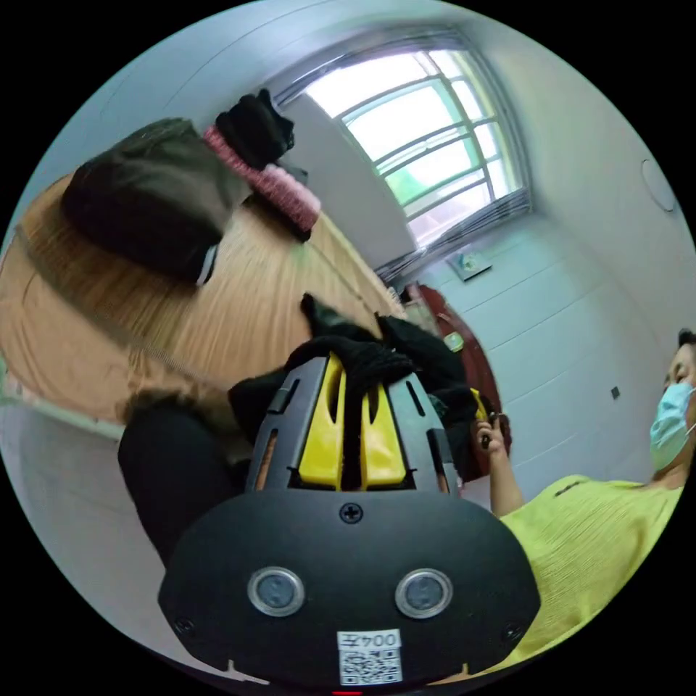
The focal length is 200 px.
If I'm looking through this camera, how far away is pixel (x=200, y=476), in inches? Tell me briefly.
It's roughly 6.9 inches from the lens.

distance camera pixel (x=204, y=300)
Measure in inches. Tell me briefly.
Its depth is about 11.3 inches.

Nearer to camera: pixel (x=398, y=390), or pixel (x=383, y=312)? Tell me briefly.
I'd say pixel (x=398, y=390).

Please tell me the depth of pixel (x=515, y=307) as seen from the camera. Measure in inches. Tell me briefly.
74.0 inches, roughly.

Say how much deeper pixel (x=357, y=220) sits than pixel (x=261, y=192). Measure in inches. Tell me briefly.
My estimate is 66.0 inches.

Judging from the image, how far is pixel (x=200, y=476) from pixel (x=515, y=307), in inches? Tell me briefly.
Somewhere around 109.8 inches.

